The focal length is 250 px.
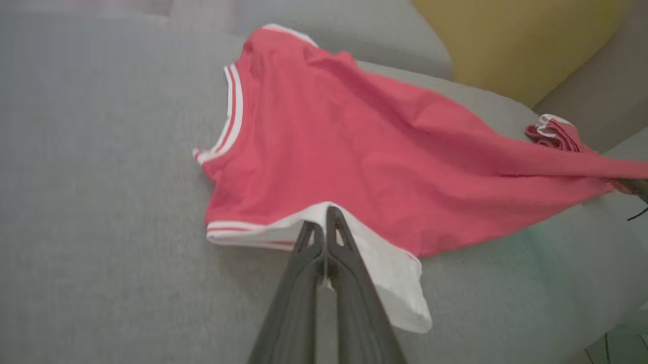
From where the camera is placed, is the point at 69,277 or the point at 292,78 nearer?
the point at 69,277

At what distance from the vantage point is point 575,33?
575 mm

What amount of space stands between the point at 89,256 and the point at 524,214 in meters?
0.351

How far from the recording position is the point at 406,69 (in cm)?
64.3

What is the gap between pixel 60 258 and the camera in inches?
5.72

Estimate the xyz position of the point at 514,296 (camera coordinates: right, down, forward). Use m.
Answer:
(0.202, 0.110, 0.254)

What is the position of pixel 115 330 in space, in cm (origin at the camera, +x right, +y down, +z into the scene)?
(-12.3, 8.1, 13.9)

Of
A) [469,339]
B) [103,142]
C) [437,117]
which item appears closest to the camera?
[103,142]

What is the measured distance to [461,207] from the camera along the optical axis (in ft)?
0.776

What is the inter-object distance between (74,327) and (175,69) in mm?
248

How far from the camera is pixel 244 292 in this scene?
0.559ft

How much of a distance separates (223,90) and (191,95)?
0.107 feet

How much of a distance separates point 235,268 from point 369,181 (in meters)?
0.139

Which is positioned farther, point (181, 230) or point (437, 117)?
point (437, 117)

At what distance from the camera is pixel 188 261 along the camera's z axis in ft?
0.550

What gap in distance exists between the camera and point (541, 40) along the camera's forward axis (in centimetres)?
58.4

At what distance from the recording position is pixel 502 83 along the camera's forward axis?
0.683 m

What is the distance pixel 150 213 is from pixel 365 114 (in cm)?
22.4

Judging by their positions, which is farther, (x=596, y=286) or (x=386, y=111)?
(x=596, y=286)

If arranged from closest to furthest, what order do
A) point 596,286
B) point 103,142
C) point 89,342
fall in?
1. point 89,342
2. point 103,142
3. point 596,286

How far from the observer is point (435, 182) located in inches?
9.56

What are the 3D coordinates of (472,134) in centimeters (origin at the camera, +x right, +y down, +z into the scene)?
(15.1, -5.9, 24.7)

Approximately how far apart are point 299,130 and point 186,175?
10.4 cm
